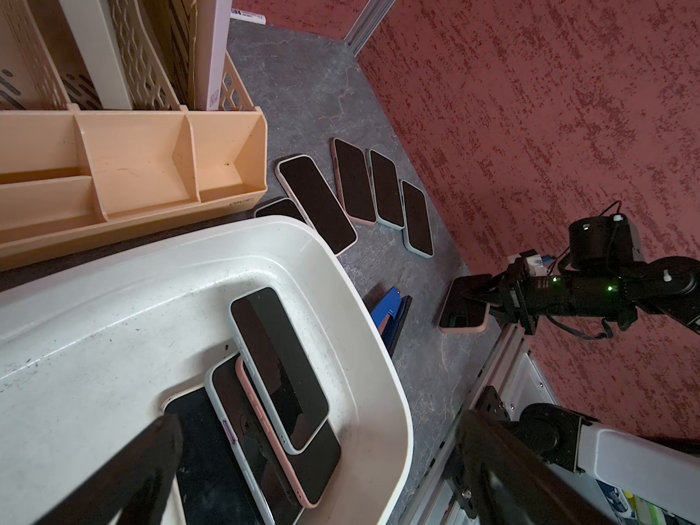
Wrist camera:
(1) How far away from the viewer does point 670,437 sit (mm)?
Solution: Approx. 623 mm
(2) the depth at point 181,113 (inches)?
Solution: Approx. 9.5 in
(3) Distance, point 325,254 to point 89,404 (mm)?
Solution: Approx. 236 mm
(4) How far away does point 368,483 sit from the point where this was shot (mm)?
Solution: Approx. 293 mm
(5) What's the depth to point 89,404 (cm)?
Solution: Approx. 21.2 cm
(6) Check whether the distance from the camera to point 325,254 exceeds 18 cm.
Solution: Yes
